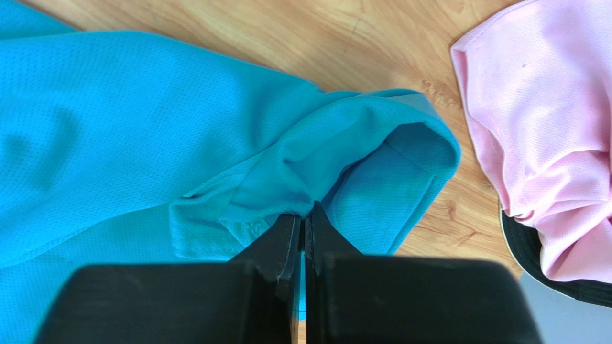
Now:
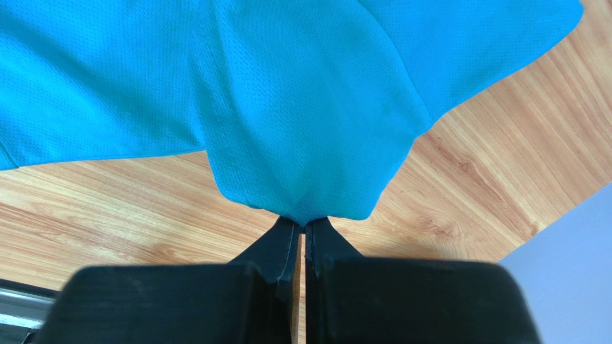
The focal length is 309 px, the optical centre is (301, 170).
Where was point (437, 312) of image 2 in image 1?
on the gripper
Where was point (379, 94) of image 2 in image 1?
out of view
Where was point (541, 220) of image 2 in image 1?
out of view
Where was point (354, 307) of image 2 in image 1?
on the gripper
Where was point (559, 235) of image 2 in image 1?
out of view
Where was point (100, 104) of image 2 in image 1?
out of view
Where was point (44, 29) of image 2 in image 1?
out of view
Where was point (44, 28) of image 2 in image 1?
out of view
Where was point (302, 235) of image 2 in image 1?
on the gripper
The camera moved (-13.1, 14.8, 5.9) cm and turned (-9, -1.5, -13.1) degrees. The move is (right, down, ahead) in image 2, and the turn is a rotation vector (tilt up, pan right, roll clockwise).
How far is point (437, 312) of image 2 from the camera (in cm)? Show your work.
Same point in image 1: it moves with the camera, so can't triangulate
Estimated depth: about 3.1 cm
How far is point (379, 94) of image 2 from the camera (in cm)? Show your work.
Same point in image 1: out of view, so can't triangulate
Estimated depth: about 17.4 cm
